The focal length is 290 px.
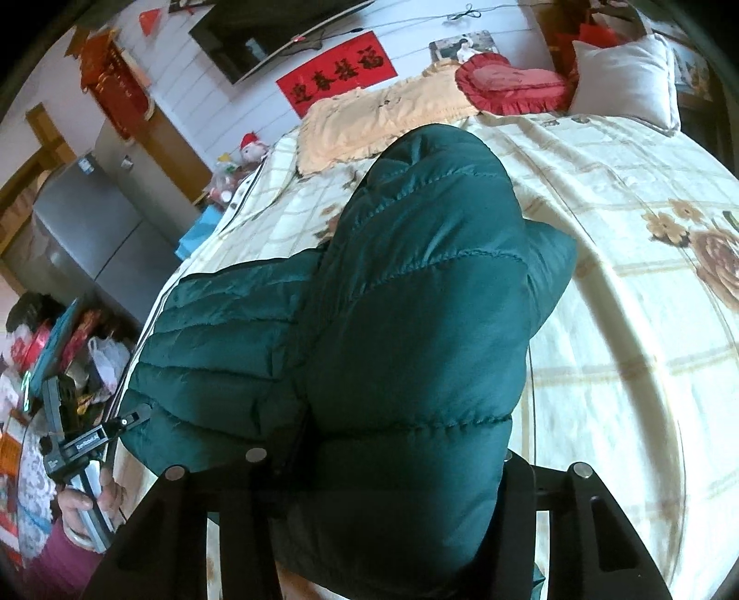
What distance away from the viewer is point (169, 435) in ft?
0.53

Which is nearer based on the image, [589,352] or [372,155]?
[589,352]

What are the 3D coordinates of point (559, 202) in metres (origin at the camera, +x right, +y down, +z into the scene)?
(0.207, -0.139, 0.244)

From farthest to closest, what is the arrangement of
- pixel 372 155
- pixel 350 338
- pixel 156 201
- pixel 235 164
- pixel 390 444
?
1. pixel 156 201
2. pixel 235 164
3. pixel 372 155
4. pixel 350 338
5. pixel 390 444

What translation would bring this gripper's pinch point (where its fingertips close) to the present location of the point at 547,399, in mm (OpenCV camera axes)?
(113, 10, 28)

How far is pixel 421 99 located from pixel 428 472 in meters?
0.99

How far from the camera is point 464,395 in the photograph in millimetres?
74

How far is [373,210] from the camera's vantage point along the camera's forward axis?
0.13m

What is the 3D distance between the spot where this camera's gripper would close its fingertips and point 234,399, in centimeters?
8.7

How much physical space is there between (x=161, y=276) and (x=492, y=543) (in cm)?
200.4

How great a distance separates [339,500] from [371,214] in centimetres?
12.0

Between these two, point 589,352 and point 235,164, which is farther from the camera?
point 235,164

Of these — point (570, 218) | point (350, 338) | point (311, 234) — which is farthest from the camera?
point (311, 234)

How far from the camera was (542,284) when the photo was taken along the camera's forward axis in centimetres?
12.5

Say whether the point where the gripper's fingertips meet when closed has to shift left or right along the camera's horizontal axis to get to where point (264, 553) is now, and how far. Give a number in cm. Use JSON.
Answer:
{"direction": "left", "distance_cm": 2.5}

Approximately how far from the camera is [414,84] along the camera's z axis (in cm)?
71.6

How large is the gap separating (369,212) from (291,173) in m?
1.01

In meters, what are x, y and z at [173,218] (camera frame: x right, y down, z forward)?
(-1.430, -0.790, 1.576)

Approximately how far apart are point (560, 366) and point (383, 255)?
147 mm

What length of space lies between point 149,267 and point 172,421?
70.34 inches

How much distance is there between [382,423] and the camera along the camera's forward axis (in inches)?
3.19

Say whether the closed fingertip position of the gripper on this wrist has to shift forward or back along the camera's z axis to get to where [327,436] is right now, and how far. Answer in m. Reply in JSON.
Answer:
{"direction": "back", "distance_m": 0.035}

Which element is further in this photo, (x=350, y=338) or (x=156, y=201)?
(x=156, y=201)

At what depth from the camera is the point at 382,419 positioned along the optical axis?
8.1 centimetres

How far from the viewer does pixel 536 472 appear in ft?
0.23

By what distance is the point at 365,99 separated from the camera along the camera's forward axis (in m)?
0.79

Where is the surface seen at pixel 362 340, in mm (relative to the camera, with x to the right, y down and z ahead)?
(-3, 5, 99)
